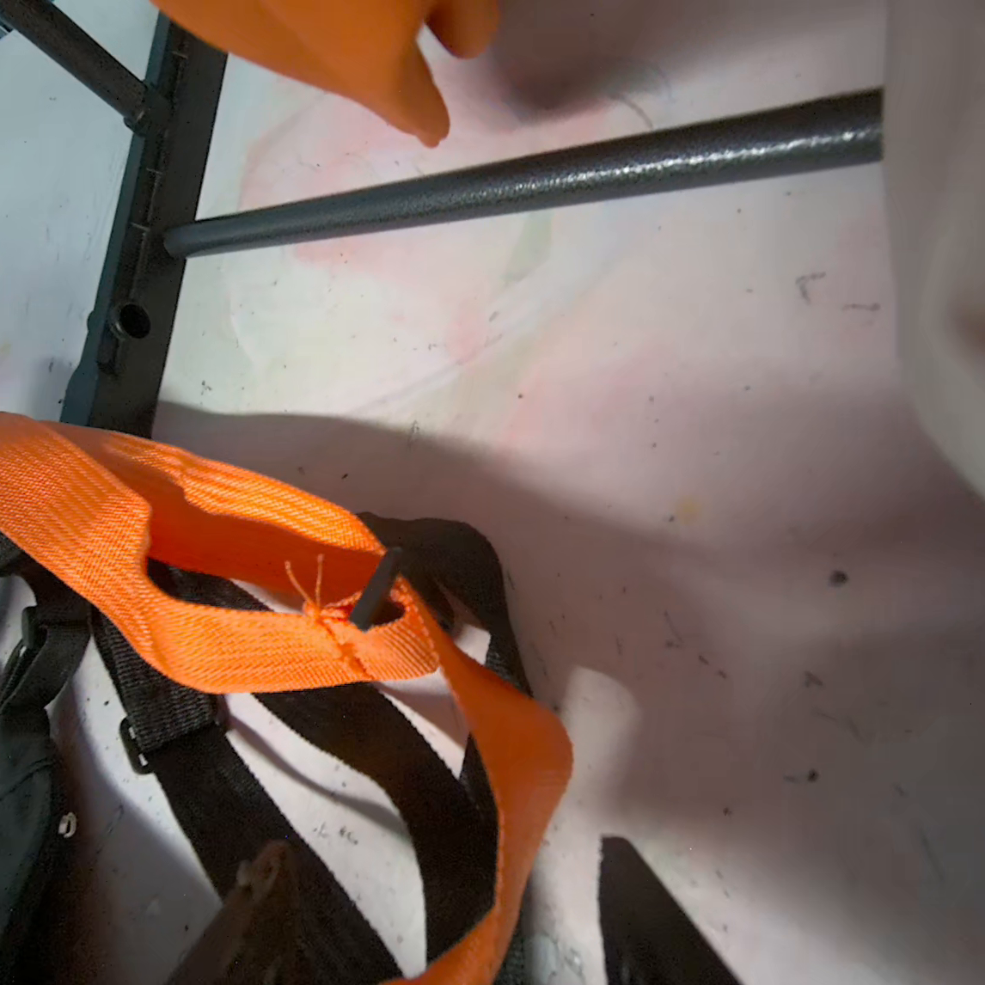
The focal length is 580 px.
the orange bag at (x=100, y=499) vertical displacement from TCP boresight, wrist camera ... Up 1.2 centimetres.
the orange bag at (x=100, y=499) left-right offset from the jaws ... Left 11.0 centimetres.
the orange bag at (x=100, y=499) approach depth from the jaw tips ... 11.1 centimetres.
